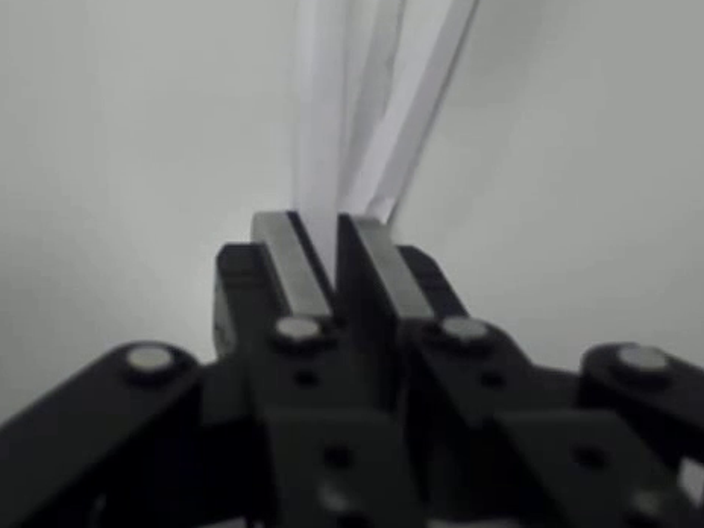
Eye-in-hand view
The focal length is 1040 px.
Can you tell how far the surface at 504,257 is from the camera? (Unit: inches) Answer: 9.8 in
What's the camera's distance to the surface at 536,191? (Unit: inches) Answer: 9.5 in
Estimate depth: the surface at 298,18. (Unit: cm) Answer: 20.8 cm
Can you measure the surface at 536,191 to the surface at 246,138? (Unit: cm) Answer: 6.6 cm
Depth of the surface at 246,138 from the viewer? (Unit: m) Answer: 0.217 m
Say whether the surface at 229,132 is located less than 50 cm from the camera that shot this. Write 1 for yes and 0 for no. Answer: 1
